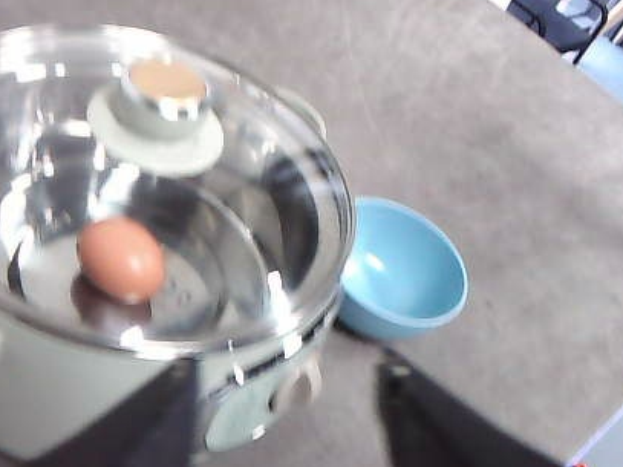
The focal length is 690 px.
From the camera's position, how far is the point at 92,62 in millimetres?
437

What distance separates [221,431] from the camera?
35.1 cm

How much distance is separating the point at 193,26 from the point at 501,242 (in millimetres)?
390

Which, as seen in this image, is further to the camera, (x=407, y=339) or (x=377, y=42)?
(x=377, y=42)

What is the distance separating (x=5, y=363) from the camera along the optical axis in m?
0.307

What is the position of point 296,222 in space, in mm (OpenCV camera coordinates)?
(-10, -7, 439)

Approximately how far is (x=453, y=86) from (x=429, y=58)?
55 millimetres

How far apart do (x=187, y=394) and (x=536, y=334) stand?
51.6 cm

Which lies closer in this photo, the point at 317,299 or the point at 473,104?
the point at 317,299

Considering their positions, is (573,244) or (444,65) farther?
(444,65)

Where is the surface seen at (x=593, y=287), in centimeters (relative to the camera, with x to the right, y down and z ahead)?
(26.6, 5.1, 66.9)

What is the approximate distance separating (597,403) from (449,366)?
0.129m

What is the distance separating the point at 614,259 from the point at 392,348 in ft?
1.013

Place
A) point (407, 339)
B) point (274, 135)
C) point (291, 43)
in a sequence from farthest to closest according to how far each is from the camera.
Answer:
point (291, 43) > point (407, 339) > point (274, 135)

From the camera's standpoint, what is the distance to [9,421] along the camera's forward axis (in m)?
0.339

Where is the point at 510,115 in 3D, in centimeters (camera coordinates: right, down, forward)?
(23.9, -14.2, 84.4)

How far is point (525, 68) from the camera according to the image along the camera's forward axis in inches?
37.27

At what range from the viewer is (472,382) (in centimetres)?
53.6

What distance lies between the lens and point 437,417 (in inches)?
4.28

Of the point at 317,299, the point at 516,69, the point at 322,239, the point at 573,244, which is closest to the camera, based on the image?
the point at 317,299

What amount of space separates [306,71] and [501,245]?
280 millimetres

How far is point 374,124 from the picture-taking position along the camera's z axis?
73.2 centimetres

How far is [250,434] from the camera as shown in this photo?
14.80 inches
